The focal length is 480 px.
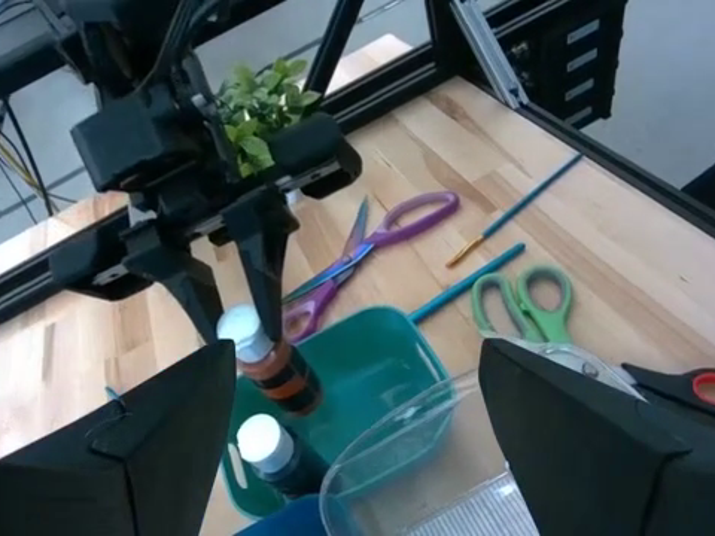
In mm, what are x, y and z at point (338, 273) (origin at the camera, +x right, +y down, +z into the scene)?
(-18, 5, 452)

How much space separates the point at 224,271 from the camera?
50.7cm

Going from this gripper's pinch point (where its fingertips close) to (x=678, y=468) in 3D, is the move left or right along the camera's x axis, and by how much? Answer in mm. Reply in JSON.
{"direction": "right", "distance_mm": 37}

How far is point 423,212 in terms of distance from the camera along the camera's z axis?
481 mm

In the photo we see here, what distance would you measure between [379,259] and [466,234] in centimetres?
8.3

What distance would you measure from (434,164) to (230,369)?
1.499ft

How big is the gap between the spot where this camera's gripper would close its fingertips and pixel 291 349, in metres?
0.179

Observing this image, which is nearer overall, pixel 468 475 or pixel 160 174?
pixel 160 174

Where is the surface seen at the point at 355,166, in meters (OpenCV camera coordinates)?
(-0.002, -0.059, 0.280)

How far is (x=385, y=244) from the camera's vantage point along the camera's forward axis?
0.466 metres

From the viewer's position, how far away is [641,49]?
5.953 feet

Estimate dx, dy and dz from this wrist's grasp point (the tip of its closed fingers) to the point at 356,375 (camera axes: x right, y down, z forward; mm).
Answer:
(-2, 65, 272)

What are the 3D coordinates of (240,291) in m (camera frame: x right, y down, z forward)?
(-0.119, 0.023, 0.483)

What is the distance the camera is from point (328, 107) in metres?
0.621

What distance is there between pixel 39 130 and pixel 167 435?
3.789 m

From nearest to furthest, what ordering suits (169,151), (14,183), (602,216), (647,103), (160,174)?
(169,151) < (160,174) < (602,216) < (647,103) < (14,183)

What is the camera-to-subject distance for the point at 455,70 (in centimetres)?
60.9

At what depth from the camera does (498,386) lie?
100 millimetres

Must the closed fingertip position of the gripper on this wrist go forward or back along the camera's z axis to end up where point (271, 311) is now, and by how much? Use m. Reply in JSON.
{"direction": "forward", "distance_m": 0.150}

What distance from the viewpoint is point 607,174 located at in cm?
44.8

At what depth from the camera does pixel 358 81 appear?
632 mm

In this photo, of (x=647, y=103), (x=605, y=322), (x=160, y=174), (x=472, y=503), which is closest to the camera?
(x=160, y=174)

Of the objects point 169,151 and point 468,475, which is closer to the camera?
point 169,151

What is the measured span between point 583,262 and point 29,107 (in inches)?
162.72

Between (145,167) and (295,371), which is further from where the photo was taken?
(295,371)

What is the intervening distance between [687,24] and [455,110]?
1788mm

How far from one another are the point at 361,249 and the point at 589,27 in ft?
1.454
